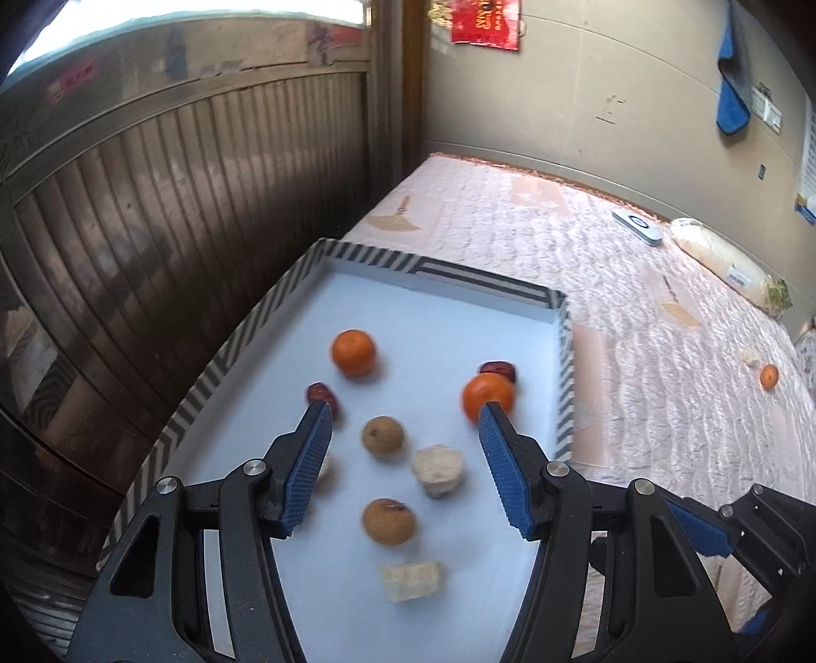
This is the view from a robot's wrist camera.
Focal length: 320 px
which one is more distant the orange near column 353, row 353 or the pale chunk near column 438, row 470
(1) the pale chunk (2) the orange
(2)
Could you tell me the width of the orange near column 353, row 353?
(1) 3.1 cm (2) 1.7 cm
(1)
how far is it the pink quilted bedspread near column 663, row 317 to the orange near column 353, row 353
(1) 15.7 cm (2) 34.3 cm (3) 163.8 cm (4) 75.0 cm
(2)
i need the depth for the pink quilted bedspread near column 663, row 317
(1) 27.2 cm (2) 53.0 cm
(1)
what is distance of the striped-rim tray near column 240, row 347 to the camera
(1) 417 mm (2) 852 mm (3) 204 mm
(3)
